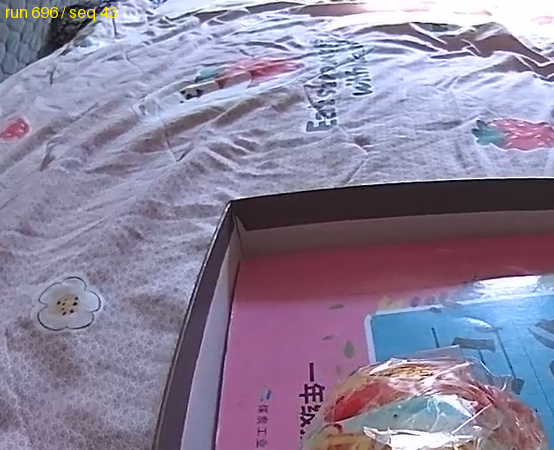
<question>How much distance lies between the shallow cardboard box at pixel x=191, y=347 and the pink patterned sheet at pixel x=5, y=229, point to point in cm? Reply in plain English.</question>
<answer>20.6 centimeters or so.</answer>
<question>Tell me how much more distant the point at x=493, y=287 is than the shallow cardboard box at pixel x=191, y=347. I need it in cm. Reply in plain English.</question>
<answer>Roughly 3.5 centimeters farther from the camera.</answer>
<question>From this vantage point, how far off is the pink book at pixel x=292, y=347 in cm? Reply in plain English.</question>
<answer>About 20.1 centimeters from the camera.</answer>
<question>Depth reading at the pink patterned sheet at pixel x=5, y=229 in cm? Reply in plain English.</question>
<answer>31.1 centimeters or so.</answer>
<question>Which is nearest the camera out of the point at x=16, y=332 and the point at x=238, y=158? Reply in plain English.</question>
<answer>The point at x=16, y=332.</answer>
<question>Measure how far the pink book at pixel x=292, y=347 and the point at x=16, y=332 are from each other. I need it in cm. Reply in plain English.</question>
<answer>About 13.2 centimeters, straight-line.</answer>
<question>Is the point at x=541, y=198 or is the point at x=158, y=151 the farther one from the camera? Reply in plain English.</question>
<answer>That's the point at x=158, y=151.</answer>
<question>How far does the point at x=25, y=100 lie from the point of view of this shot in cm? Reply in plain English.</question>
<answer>Somewhere near 56.0 centimeters.</answer>
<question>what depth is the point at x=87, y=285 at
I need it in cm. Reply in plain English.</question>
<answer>That's 24.5 centimeters.</answer>
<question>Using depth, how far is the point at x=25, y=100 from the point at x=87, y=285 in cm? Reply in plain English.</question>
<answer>approx 42.2 centimeters</answer>
